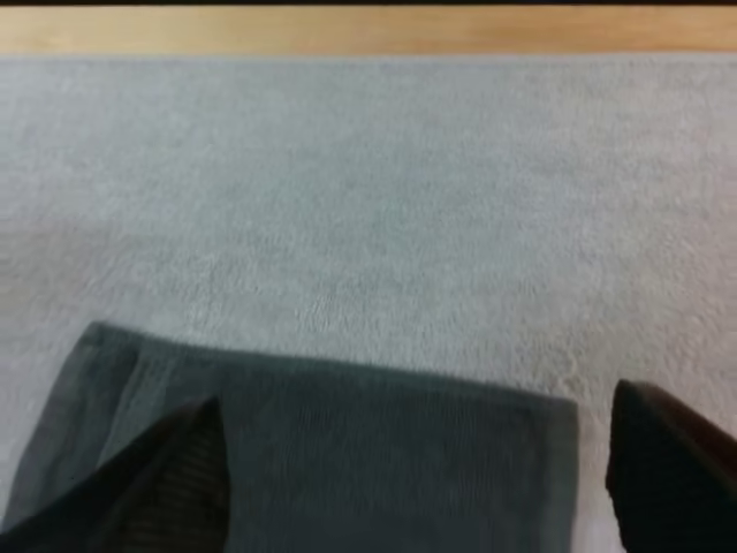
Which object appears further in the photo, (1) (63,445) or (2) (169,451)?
(1) (63,445)

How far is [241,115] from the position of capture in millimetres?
430

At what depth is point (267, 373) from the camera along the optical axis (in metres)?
0.363

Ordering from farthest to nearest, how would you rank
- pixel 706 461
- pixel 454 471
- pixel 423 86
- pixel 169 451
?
pixel 423 86, pixel 454 471, pixel 169 451, pixel 706 461

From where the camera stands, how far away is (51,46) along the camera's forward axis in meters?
0.491

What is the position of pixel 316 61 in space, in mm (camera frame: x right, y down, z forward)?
(-37, -139, 432)

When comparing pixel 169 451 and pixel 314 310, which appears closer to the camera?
pixel 169 451

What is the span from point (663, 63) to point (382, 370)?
221 millimetres

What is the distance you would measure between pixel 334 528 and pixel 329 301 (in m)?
0.113

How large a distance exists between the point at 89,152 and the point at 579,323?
31.7 centimetres

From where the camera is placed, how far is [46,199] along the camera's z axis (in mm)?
440

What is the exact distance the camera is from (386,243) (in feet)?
1.232

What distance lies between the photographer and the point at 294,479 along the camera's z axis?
34.0 centimetres

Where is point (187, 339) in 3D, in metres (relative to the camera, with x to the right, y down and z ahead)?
(-0.103, 0.028, 0.382)

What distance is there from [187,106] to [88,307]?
139mm

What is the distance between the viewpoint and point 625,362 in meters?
0.325

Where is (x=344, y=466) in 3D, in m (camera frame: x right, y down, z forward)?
(-0.015, 0.086, 0.337)

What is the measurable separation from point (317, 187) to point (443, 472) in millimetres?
173

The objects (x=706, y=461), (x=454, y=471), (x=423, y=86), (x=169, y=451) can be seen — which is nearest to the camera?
(x=706, y=461)

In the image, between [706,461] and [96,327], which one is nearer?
[706,461]

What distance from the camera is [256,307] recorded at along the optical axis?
37.9 cm

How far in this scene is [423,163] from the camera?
0.389 m
